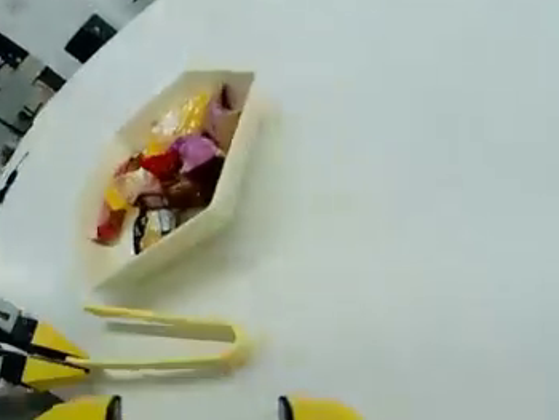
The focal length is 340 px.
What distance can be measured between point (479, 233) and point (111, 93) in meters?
0.647

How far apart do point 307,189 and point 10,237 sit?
64.4 cm

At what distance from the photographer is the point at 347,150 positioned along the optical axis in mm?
194

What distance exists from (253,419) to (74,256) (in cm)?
27.6

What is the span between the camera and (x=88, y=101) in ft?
2.207

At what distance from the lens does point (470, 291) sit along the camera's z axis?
123mm

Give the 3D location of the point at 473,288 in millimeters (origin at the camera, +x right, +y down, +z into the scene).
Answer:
(85, 29, 123)

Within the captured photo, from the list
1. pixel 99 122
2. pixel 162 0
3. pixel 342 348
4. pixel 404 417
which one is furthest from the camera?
pixel 162 0

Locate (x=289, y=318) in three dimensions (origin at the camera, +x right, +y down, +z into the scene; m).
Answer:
(0.006, 0.052, 0.158)

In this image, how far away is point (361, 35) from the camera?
0.243 meters

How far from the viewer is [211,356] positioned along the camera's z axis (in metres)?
0.158

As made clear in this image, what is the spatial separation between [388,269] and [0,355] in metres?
0.265

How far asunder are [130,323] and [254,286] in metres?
0.104

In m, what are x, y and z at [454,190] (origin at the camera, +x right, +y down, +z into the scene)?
(0.087, -0.011, 0.148)

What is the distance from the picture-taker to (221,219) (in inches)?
7.59

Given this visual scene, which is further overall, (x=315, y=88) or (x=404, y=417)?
(x=315, y=88)

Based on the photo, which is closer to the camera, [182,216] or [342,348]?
[342,348]

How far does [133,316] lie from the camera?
0.201 metres

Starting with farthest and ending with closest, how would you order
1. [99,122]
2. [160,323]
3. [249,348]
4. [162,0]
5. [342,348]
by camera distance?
[162,0], [99,122], [160,323], [249,348], [342,348]

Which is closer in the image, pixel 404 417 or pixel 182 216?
pixel 404 417

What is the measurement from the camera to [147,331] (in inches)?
7.82

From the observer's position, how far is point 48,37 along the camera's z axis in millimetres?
2263

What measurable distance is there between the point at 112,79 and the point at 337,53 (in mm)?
589
